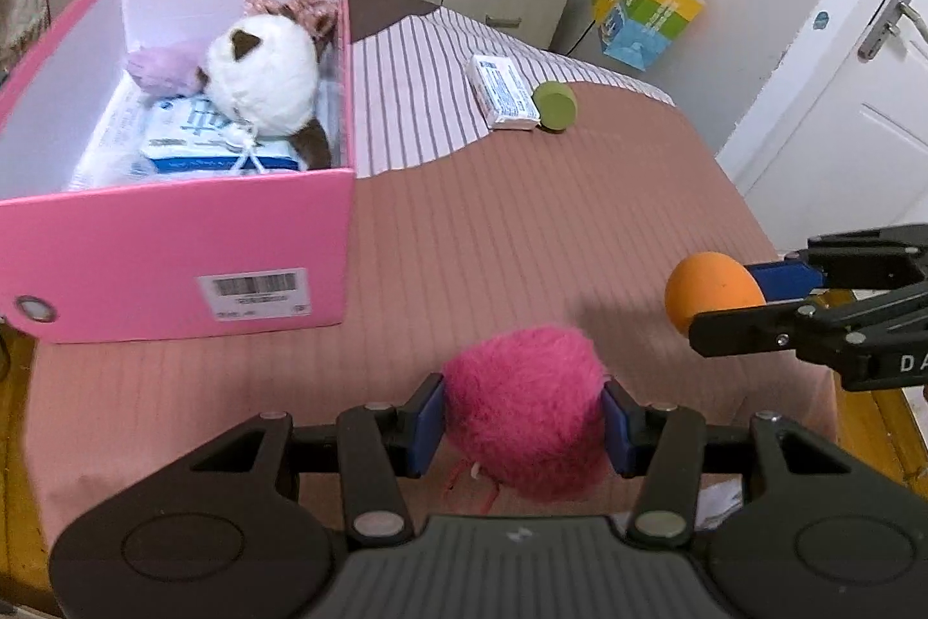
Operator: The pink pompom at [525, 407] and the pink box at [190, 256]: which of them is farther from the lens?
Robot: The farther one is the pink box.
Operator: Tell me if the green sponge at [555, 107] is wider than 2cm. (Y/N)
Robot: Y.
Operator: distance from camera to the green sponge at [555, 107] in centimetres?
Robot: Close to 39.1cm.
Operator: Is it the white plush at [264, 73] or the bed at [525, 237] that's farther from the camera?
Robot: That's the bed.
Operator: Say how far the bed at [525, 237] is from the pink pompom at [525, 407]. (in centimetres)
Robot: The distance is about 20.3cm.
